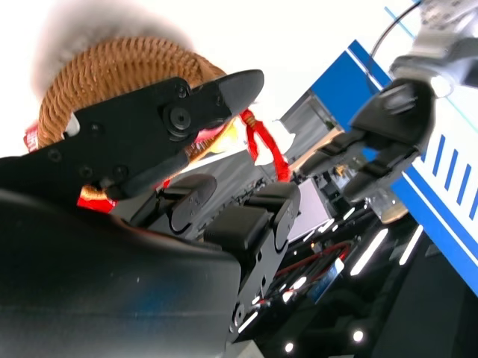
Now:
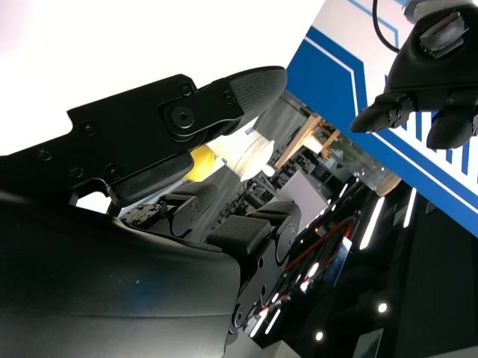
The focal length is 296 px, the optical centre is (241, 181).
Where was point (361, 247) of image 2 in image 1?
[351, 273]
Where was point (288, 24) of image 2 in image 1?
[334, 30]
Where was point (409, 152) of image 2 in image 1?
[421, 185]
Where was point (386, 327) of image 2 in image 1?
[357, 355]
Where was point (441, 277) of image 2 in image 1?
[424, 320]
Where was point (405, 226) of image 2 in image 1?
[401, 263]
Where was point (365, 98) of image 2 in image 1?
hidden
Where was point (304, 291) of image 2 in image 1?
[285, 301]
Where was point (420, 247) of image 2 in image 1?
[410, 286]
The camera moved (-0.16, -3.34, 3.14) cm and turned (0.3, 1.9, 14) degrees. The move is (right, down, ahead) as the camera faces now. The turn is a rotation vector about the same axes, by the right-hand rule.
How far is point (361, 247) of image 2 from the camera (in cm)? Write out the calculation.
In image 1: (351, 273)
Lens distortion: small
Corrected for the turn = (351, 273) rotated by (-0.3, -1.9, -14) degrees = (359, 246)
Shift in x = 359 − 361 = -2 px, too small to triangulate
Depth by eye ≈ 458.1 cm
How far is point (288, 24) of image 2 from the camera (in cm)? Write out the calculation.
In image 1: (334, 30)
Lens distortion: small
Corrected for the turn = (334, 30) rotated by (-0.3, -1.9, -14) degrees = (285, 16)
Shift in y = 16 − 24 = -8 px, too small to triangulate
Depth by eye ≈ 50.5 cm
